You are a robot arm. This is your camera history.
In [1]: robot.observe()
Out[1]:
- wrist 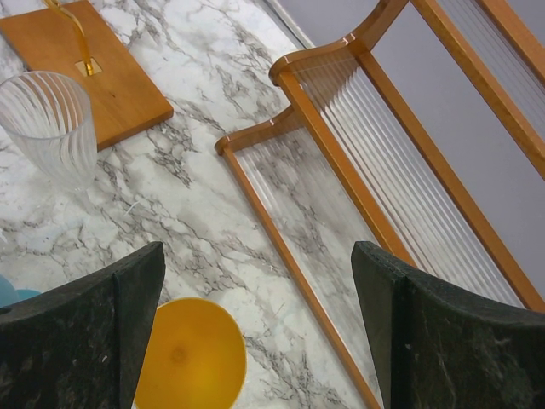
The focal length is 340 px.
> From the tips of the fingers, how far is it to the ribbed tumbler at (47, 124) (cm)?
Approximately 20.8 cm.
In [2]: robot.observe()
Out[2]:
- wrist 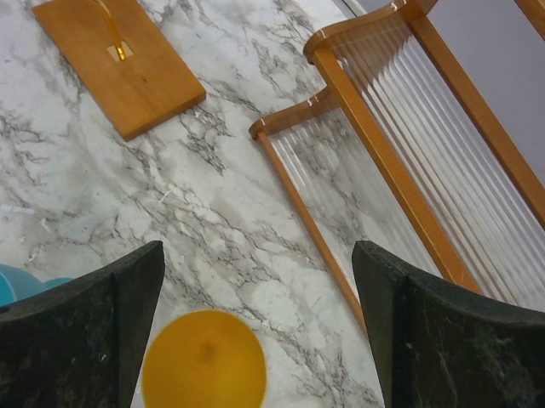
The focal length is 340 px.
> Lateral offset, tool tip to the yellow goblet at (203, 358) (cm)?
6.0 cm to the left.
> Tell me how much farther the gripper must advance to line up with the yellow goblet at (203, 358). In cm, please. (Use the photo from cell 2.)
Approximately 0.9 cm.
